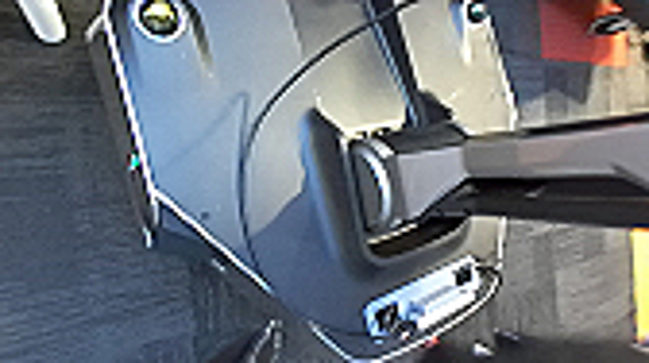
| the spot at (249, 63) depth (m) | 0.44 |
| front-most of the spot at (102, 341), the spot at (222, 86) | spot at (222, 86) |
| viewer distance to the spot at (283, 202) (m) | 0.44 |
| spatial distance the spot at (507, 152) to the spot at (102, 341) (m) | 0.74 |
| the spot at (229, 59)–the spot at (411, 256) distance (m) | 0.35 |
